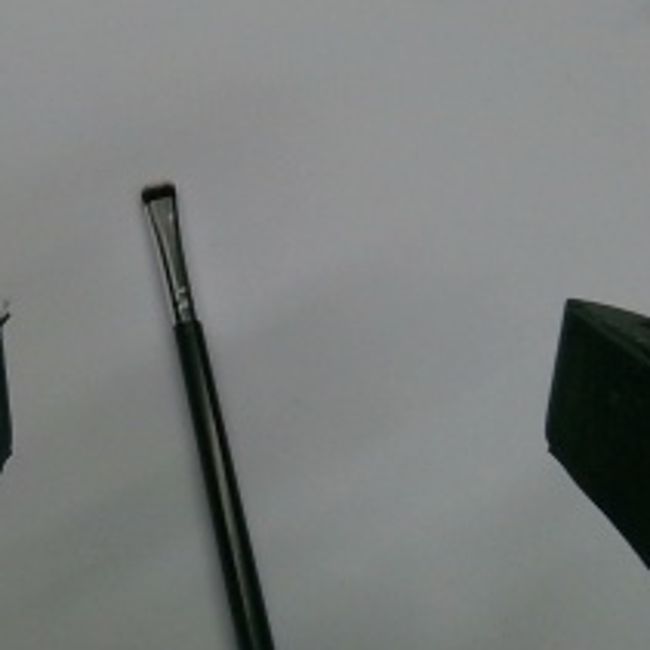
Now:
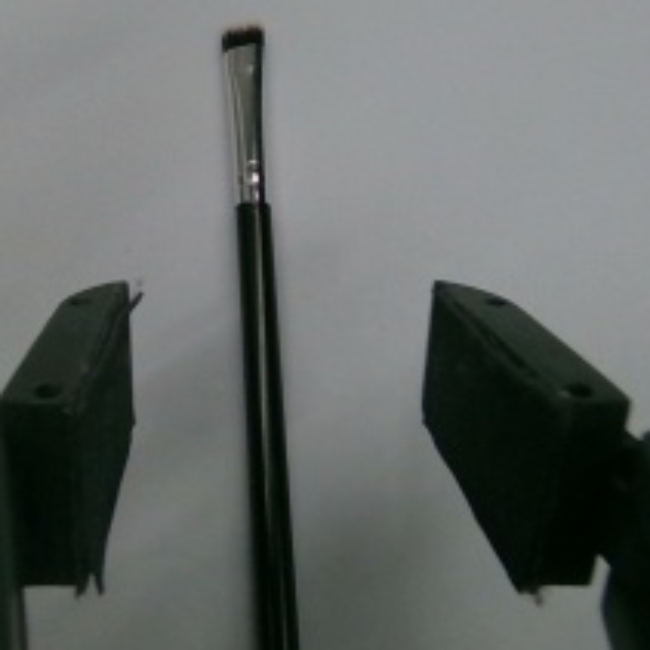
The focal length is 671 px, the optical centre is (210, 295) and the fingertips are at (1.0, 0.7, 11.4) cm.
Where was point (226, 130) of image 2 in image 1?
[155, 267]
